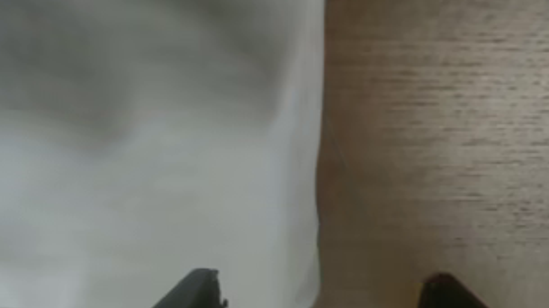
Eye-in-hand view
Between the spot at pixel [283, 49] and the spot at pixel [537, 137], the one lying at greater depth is the spot at pixel [537, 137].
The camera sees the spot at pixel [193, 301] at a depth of 3.2in.
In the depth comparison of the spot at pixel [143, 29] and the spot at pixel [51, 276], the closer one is the spot at pixel [143, 29].
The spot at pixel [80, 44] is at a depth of 5.6in.
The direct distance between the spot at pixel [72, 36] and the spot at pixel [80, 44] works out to 0.1in.
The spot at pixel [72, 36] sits 5.5in from the camera.
